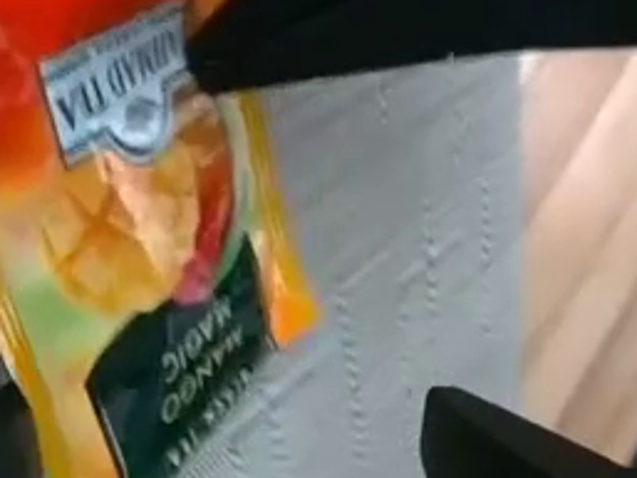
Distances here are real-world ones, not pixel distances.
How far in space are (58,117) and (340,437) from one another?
0.104 meters

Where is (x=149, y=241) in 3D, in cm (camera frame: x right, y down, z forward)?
(-2.5, 0.0, 11.7)

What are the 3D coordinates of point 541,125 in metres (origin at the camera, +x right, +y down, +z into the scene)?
(0.055, -0.028, 0.217)

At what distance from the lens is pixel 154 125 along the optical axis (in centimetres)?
11.4

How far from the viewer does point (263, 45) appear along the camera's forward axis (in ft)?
0.369

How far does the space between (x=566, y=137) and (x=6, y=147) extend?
0.557ft

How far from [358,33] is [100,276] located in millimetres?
48

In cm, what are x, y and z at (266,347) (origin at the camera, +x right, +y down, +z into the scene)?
(-1.0, 2.0, 14.9)

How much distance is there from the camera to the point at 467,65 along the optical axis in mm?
181

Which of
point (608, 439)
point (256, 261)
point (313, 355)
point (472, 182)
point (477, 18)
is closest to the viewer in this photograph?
point (477, 18)

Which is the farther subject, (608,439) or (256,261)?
(608,439)

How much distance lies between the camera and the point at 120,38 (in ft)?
0.351

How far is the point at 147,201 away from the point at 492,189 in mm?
109

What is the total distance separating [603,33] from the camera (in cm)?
10.1

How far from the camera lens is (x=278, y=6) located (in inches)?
4.36

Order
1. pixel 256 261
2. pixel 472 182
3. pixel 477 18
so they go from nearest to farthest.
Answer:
pixel 477 18, pixel 256 261, pixel 472 182

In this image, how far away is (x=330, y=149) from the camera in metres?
0.151

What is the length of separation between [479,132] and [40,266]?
0.385 ft

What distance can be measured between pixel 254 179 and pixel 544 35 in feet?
0.167

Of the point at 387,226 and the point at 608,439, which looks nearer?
the point at 387,226

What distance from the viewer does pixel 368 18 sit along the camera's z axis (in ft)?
0.353

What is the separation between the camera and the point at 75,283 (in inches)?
4.30

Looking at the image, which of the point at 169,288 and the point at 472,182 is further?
the point at 472,182
